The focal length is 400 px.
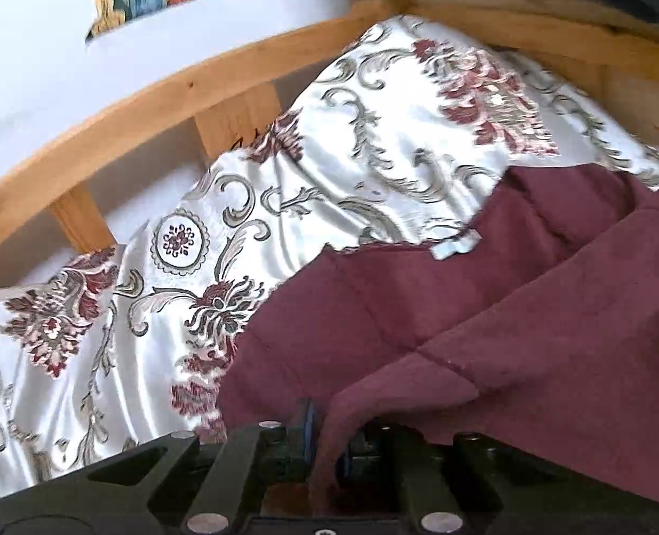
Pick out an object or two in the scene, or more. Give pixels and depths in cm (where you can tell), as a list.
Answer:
- wooden bed rail [119,121]: 36.5 cm
- floral satin bedspread [108,292]: 35.3 cm
- maroon garment [508,318]
- small pale label [455,247]: 33.5 cm

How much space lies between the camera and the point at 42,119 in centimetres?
34.8

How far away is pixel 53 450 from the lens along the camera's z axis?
24.3 centimetres

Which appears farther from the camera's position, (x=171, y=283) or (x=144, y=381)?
(x=171, y=283)

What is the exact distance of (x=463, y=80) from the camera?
39.9cm

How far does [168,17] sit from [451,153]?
1.244 feet

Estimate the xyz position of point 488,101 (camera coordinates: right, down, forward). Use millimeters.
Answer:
(173, -187, 394)

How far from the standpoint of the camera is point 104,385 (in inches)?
10.91

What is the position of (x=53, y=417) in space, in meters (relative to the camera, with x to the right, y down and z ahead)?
(-0.239, 0.122, 0.268)

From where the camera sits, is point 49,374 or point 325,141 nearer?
point 49,374

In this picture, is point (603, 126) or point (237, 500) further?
point (603, 126)

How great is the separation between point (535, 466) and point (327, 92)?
0.441 meters

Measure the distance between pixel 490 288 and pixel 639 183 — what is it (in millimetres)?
215

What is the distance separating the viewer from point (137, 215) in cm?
43.1

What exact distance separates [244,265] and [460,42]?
1.214 ft

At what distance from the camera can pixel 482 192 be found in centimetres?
35.4

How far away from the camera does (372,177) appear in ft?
1.240

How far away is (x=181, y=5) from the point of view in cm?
40.7
